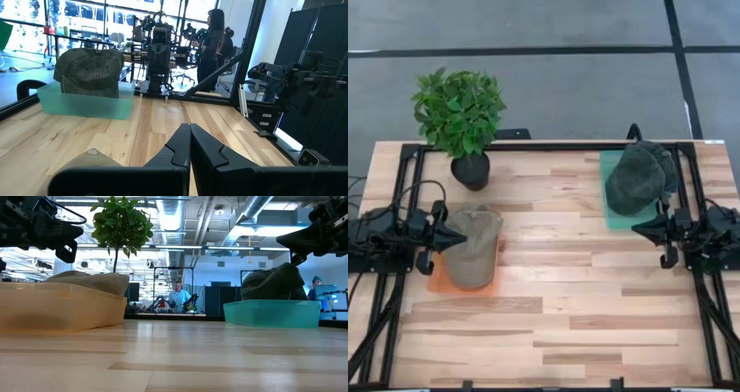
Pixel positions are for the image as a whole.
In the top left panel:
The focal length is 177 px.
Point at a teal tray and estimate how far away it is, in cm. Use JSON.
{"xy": [87, 103], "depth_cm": 49.3}
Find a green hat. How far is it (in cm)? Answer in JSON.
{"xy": [89, 71], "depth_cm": 53.2}
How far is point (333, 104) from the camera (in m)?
1.97
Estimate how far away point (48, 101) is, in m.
0.48
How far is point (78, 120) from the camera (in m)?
0.48
